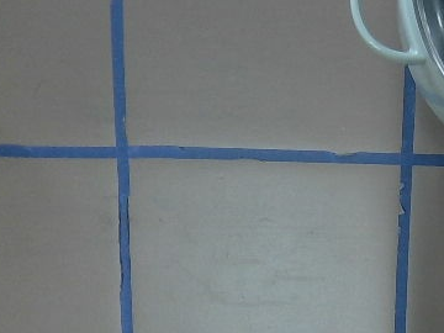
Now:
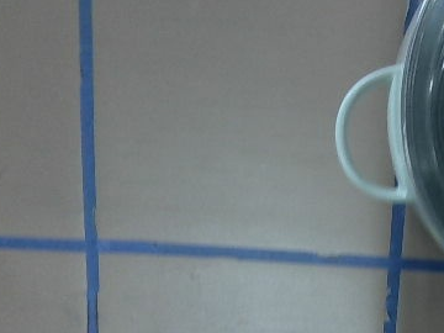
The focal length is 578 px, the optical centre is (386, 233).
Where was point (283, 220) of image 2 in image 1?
[300, 120]
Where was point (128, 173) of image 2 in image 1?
[155, 80]
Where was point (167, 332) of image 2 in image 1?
[194, 232]
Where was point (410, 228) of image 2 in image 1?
[420, 124]
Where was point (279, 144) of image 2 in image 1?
[295, 48]
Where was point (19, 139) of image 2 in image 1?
[53, 53]
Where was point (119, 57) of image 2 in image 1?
out of view
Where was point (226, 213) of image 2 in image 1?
[247, 116]
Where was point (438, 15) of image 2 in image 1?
out of view
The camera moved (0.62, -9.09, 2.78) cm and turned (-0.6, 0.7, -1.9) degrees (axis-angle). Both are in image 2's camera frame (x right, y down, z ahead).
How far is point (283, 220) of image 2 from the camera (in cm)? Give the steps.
In image 1: (300, 120)
Lens distortion: small
Without the rotation = (300, 120) rotated by (0.6, -0.7, 1.9) degrees = (296, 111)
Disparity in y = 111 - 220 = -109 px
Pixels from centre = 111 - 233 = -122 px
Depth = (focal length * move down - pixels from centre * move ahead) / disparity = (578 * (-9.09) - (-122) * 2.78) / (-109) = (-5254.02 - (-339.16)) / (-109) = -4914.86 / (-109) = 45.1 cm
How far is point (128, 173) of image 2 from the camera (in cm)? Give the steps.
In image 1: (155, 80)
Lens distortion: small
Without the rotation = (155, 80) rotated by (0.6, -0.7, 1.9) degrees = (151, 65)
Disparity in y = 65 - 173 = -108 px
Pixels from centre = 65 - 233 = -168 px
Depth = (focal length * move down - pixels from centre * move ahead) / disparity = (578 * (-9.09) - (-168) * 2.78) / (-108) = (-5254.02 - (-467.04)) / (-108) = -4786.98 / (-108) = 44.3 cm
